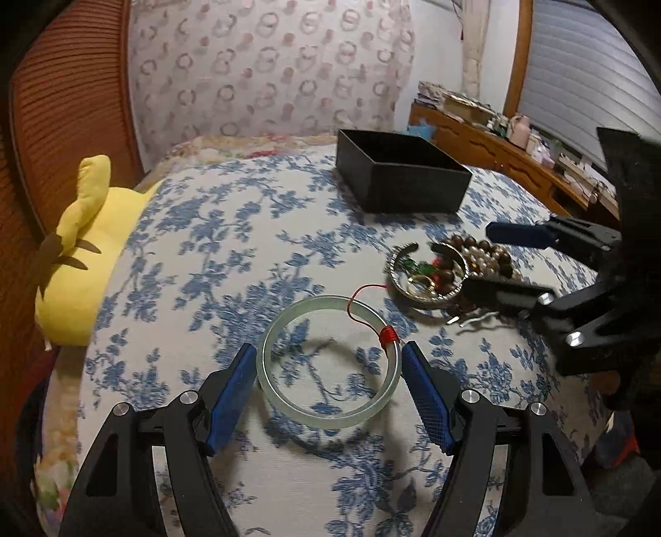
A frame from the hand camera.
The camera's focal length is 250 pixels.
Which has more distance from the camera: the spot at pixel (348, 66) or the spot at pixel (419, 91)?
the spot at pixel (419, 91)
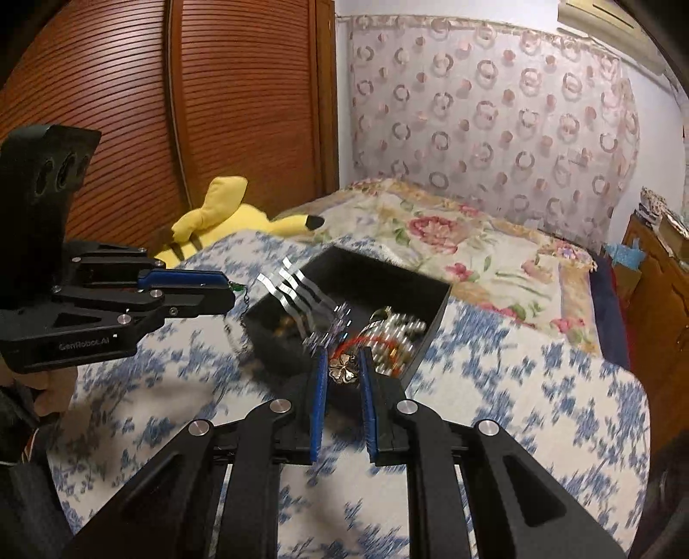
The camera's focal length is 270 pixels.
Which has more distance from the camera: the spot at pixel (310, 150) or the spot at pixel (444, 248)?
the spot at pixel (310, 150)
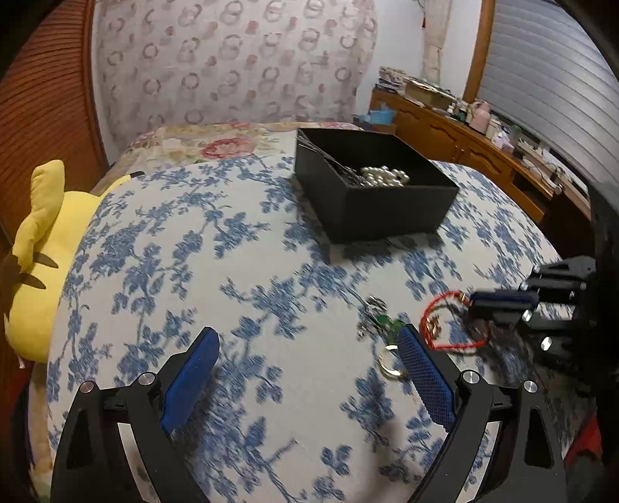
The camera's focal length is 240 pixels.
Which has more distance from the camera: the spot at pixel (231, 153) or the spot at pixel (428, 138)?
the spot at pixel (428, 138)
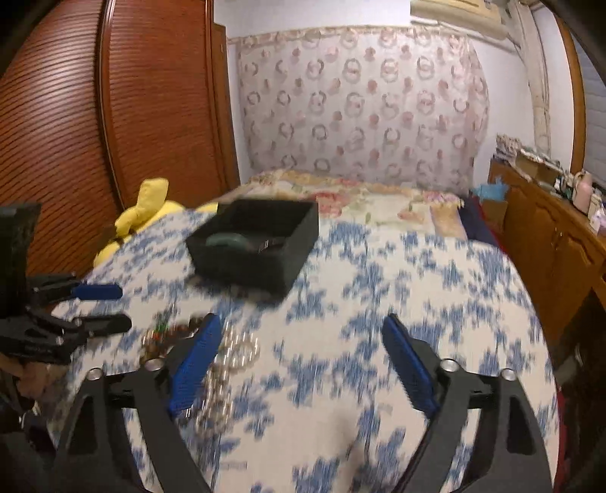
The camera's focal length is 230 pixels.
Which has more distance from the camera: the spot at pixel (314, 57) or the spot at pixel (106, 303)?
the spot at pixel (314, 57)
